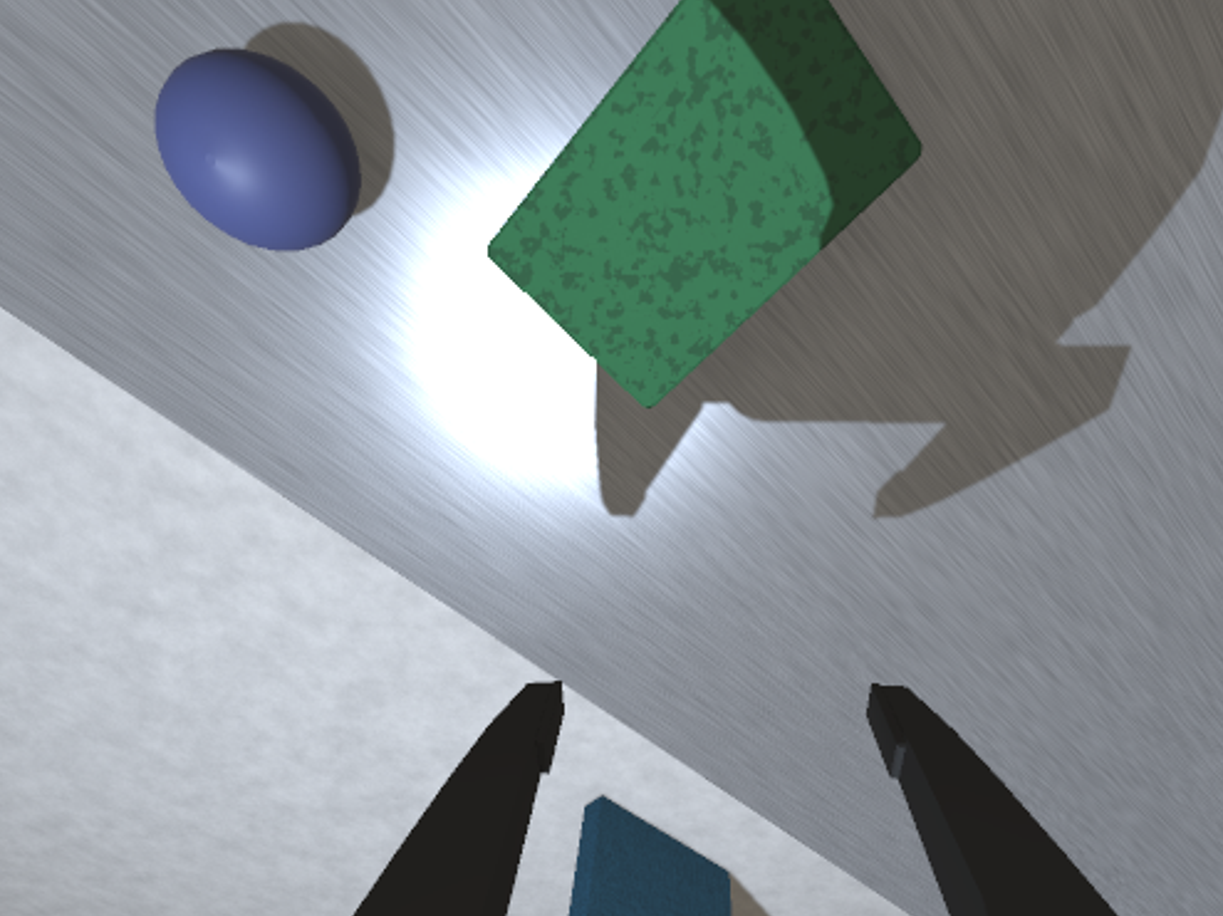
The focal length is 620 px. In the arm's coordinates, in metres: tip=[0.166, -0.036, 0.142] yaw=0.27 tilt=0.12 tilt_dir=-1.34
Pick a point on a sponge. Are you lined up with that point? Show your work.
Sponge: at (706, 172)
Where the gripper would land: (706, 544)
Error right in the picture ≈ -0.005 m
Error up in the picture ≈ 0.126 m
Picture right, in the arm's axes = (cos(yaw), sin(yaw)) = (cos(0.27), sin(0.27)) = (0.964, 0.267)
Picture up, in the arm's axes = (-sin(yaw), cos(yaw)) = (-0.267, 0.964)
Move = error right × picture right + error up × picture up = -0.005 × (0.964, 0.267) + 0.126 × (-0.267, 0.964) = (-0.038, 0.120) m
Target = tip + move = (0.166, -0.036) + (-0.038, 0.120) = (0.128, 0.084) m
Length of the move = √((-0.038)² + 0.120²) = 0.126 m
Lined up (within 0.02 m)? 0.126 ≥ 0.02, so no
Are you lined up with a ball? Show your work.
Ball: at (258, 149)
Where the gripper would land: (706, 544)
Error right in the picture ≈ -0.104 m
Error up in the picture ≈ 0.130 m
Picture right, in the arm's axes = (cos(yaw), sin(yaw)) = (cos(0.27), sin(0.27)) = (0.964, 0.267)
Picture up, in the arm's axes = (-sin(yaw), cos(yaw)) = (-0.267, 0.964)
Move = error right × picture right + error up × picture up = -0.104 × (0.964, 0.267) + 0.130 × (-0.267, 0.964) = (-0.135, 0.098) m
Target = tip + move = (0.166, -0.036) + (-0.135, 0.098) = (0.031, 0.062) m
Length of the move = √((-0.135)² + 0.098²) = 0.167 m
Lined up (within 0.02 m)? 0.167 ≥ 0.02, so no
